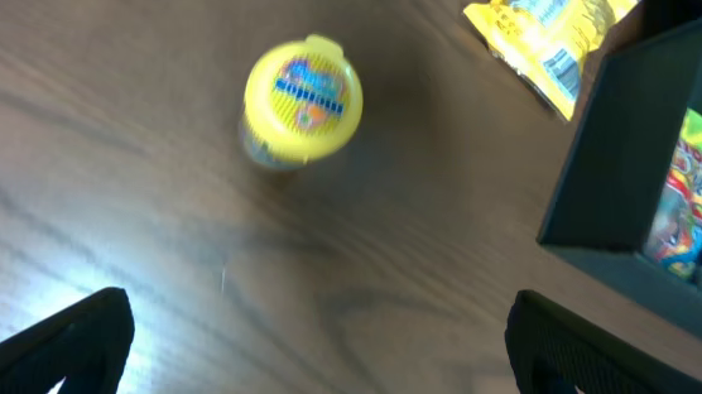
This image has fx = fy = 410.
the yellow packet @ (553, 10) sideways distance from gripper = 17 cm to the right
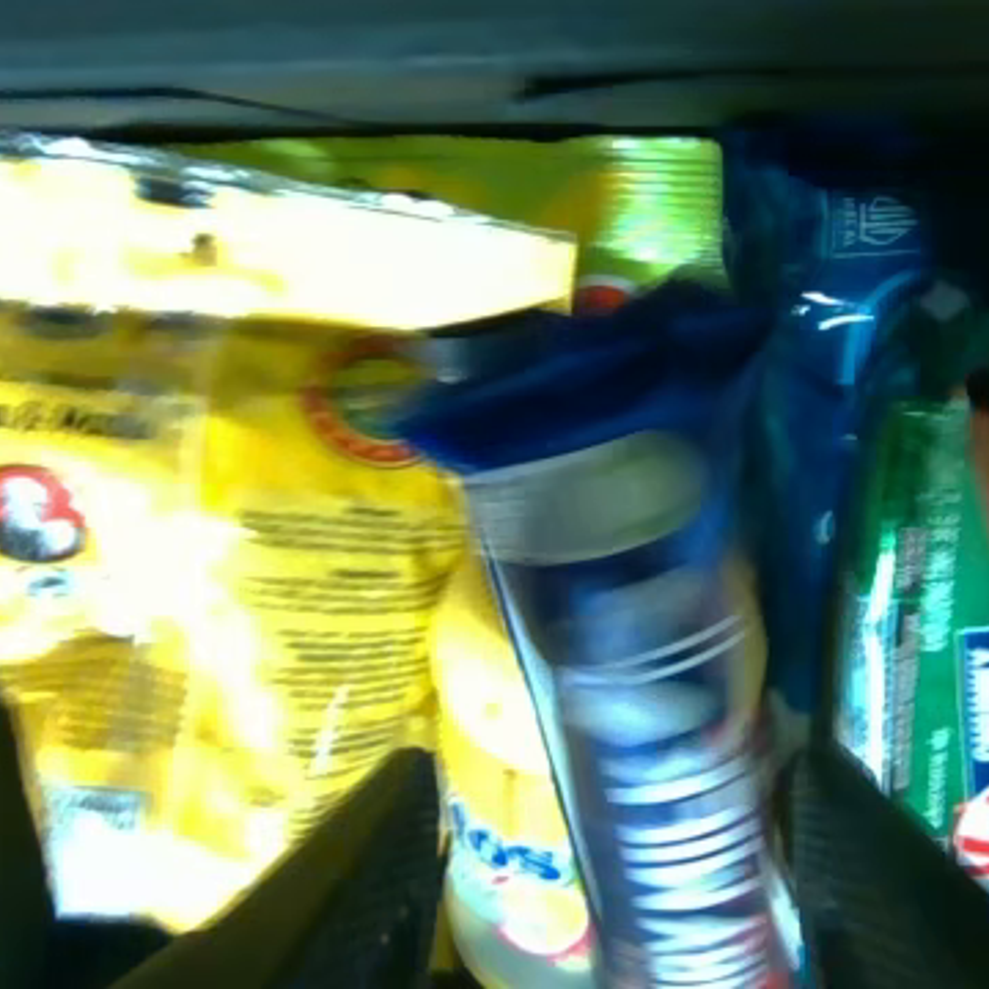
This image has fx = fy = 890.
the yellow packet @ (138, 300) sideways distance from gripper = 8 cm to the left
